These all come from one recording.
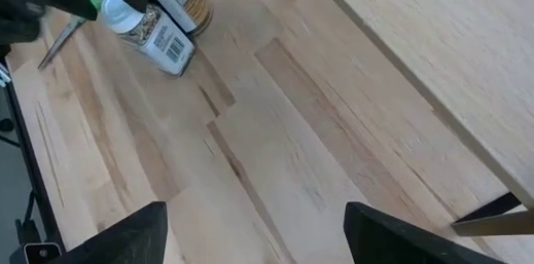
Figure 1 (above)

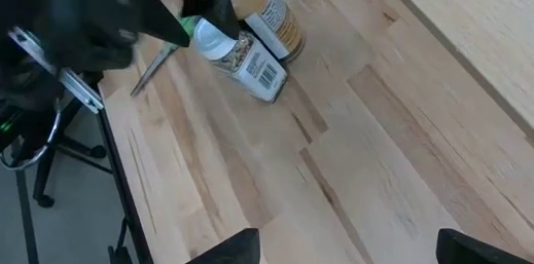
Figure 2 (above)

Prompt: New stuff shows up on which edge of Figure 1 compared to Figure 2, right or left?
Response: right

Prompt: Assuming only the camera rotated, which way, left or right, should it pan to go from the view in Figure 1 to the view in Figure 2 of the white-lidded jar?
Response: left

